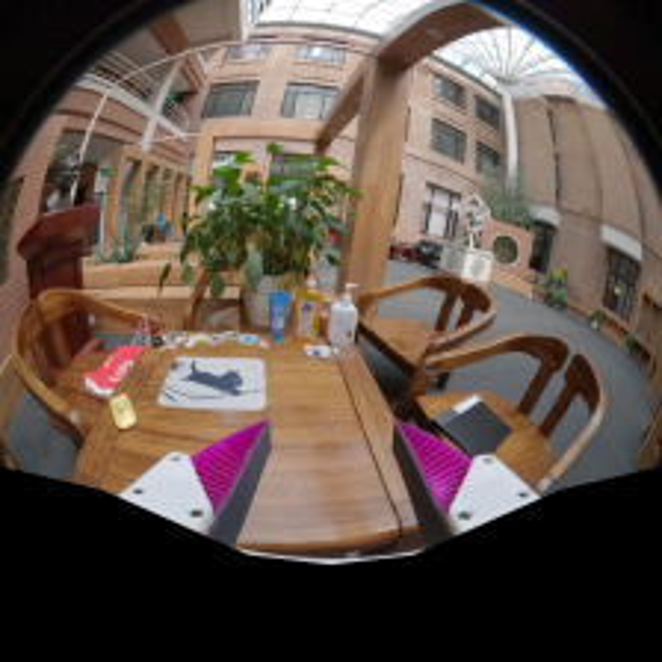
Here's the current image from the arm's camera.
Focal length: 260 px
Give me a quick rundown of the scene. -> A wooden table with wooden armchairs around it sits in an indoor atrium with a glass roof and brick-toned walls. On the table are a mat with a dark cat picture, some bottles, a blue tube, a red and white item and a small yellowish object. A leafy potted plant stands behind the table, and two gripper fingers with magenta pads are in the foreground.
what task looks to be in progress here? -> It looks like tabletop manipulation with the gripper open and empty over the table, but the exact goal isn't clear from this frame.
farther from camera: the spot at pixel 326,164 than the pale grey rectangular mat near 214,385? Yes or no? -> yes
What's the depth of the point near 311,430 in this frame? (in millimeters) Digits only. -> 492
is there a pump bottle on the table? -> Yes, a white one near the far edge.
